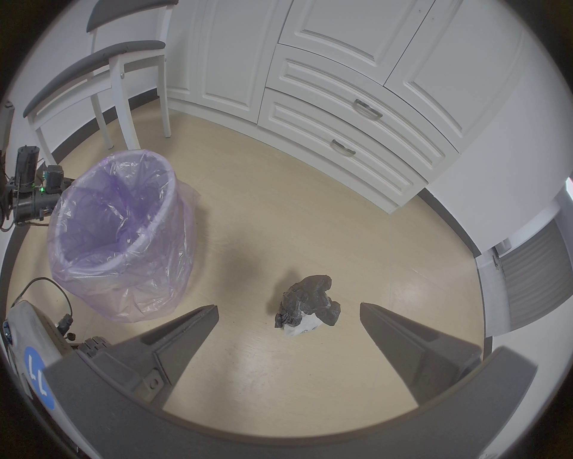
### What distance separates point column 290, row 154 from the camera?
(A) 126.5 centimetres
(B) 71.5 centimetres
(B)

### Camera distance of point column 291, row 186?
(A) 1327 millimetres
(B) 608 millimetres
(B)

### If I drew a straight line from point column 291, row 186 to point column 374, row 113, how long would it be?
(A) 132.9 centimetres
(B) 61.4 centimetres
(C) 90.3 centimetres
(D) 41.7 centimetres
(D)

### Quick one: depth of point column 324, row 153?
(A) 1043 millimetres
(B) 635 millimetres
(B)

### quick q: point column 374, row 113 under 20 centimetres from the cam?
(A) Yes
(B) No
(B)

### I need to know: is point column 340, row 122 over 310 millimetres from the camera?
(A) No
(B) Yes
(B)

